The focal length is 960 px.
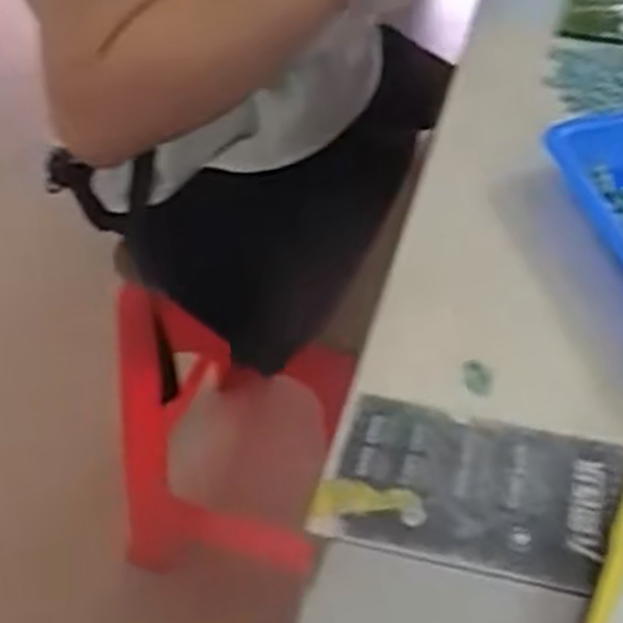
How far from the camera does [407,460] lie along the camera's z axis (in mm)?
367

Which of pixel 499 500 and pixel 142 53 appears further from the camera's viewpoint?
pixel 142 53

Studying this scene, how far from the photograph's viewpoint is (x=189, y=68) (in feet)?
1.947

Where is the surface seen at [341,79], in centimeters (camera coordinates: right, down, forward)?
(2.5, -18.6, 78.0)

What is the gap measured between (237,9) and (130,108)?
9.1cm

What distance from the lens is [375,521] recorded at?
0.344m

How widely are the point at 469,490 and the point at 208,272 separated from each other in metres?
0.518

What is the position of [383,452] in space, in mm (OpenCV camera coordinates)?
(28, 55, 369)

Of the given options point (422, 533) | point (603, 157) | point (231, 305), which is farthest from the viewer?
point (231, 305)

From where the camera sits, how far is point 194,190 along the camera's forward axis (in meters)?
0.767

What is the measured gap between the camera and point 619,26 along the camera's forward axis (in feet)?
1.947

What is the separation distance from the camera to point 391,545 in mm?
337

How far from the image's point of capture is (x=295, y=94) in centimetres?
74.8

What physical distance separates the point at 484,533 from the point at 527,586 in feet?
0.081

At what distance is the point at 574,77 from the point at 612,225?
5.97 inches

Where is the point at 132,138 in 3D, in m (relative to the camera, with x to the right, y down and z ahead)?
(-0.114, -0.111, 0.625)

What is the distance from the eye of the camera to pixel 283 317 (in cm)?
84.3

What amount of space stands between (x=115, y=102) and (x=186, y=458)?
92.0 centimetres

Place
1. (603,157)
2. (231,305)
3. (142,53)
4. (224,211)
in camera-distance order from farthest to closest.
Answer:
(231,305) > (224,211) > (142,53) > (603,157)

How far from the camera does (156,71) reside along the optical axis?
1.949ft

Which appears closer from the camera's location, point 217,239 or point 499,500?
point 499,500

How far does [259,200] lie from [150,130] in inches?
6.25

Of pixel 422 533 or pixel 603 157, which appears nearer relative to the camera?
pixel 422 533
